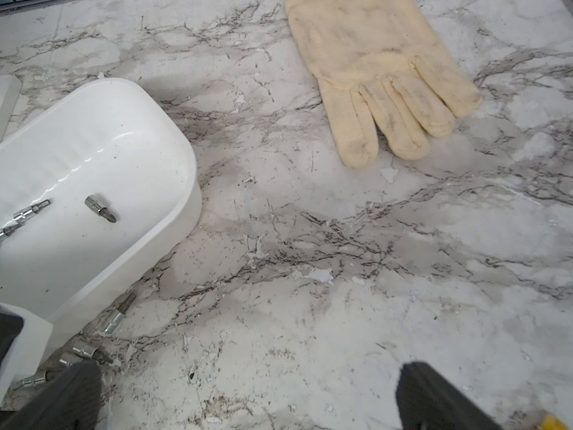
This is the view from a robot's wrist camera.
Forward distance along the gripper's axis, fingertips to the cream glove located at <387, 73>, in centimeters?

Estimated 28.1 centimeters.

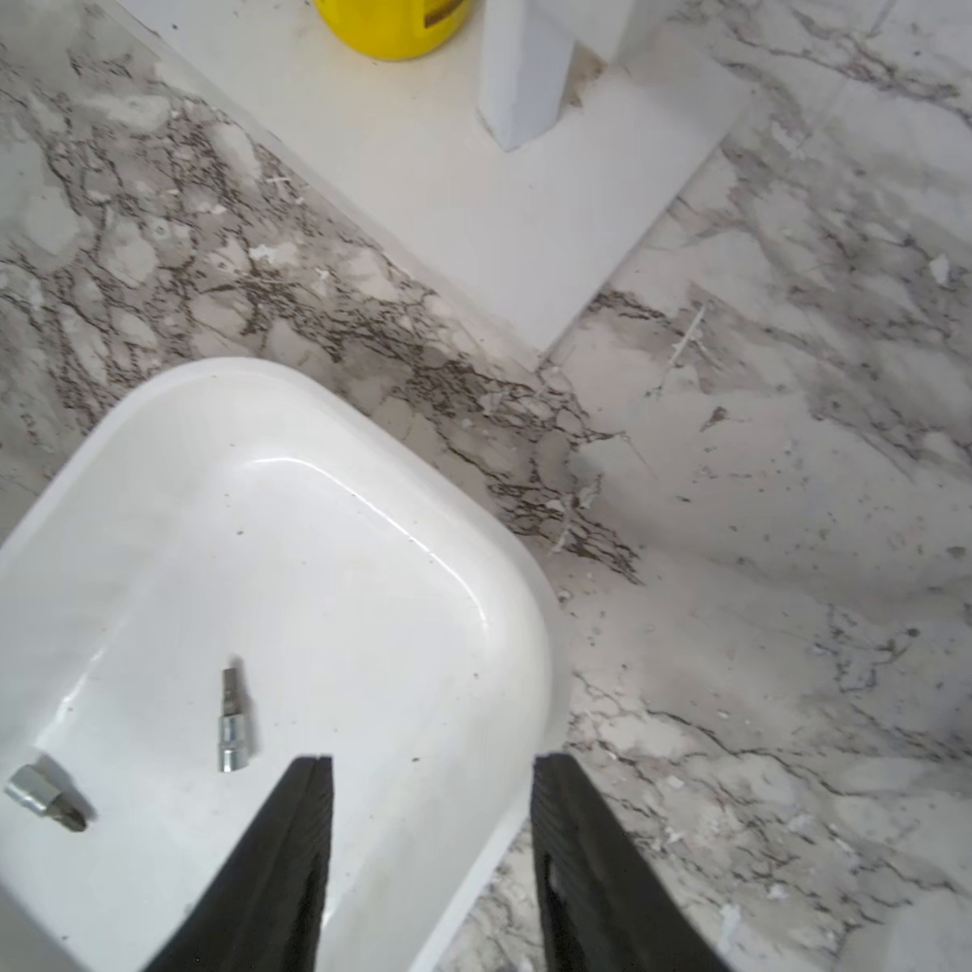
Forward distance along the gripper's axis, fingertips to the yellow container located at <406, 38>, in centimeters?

Estimated 21.5 centimeters.

